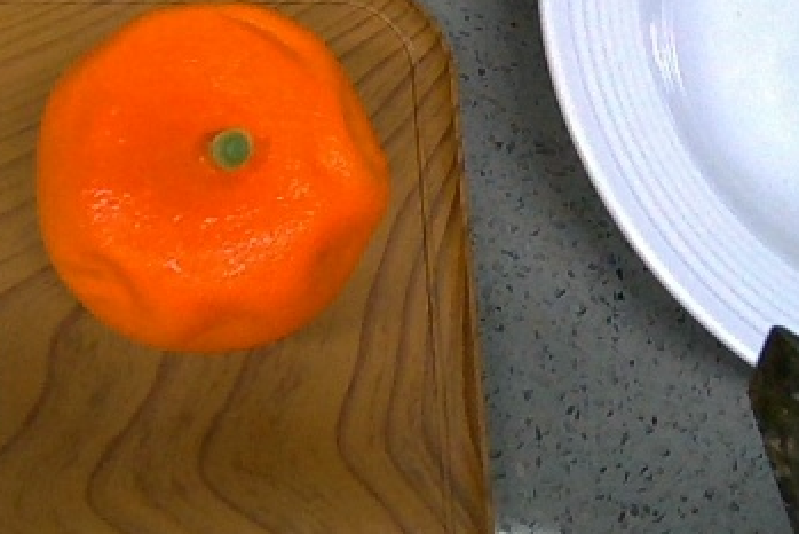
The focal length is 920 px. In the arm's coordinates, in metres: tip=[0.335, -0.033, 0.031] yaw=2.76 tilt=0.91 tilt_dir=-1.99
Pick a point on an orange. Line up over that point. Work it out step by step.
Orange: pixel (211, 175)
Spot straight below the gripper: (277, 467)
Offset right in the picture ≈ -0.019 m
Offset up in the picture ≈ 0.046 m
Picture right, in the arm's axes = (cos(yaw), sin(yaw)) = (cos(2.76), sin(2.76)) = (-0.928, 0.372)
Picture up, in the arm's axes = (-sin(yaw), cos(yaw)) = (-0.372, -0.928)
Move = offset right · picture right + offset up · picture up = -0.019 · (-0.928, 0.372) + 0.046 · (-0.372, -0.928) = (0.001, -0.050) m
New position = tip + move = (0.335, -0.033) + (0.001, -0.050) = (0.336, -0.083) m
Length of the move = √(0.001² + (-0.050)²) = 0.050 m
Lined up before moving (within 0.02 m)? 0.050 ≥ 0.02, so no
